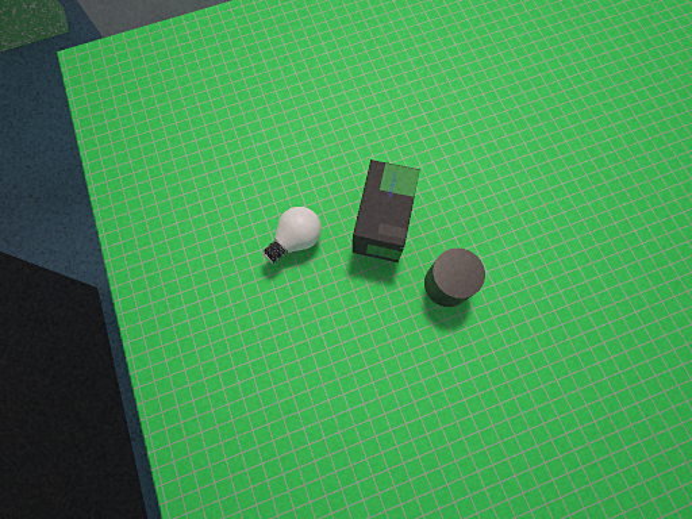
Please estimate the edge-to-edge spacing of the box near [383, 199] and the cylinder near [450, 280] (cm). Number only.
3
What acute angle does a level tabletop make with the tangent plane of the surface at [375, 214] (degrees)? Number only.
0
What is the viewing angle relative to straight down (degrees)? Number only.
16
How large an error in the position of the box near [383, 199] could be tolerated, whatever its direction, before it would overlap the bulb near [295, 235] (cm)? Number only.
3
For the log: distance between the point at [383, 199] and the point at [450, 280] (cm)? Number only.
9
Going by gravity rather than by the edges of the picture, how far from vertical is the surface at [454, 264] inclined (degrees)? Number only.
90
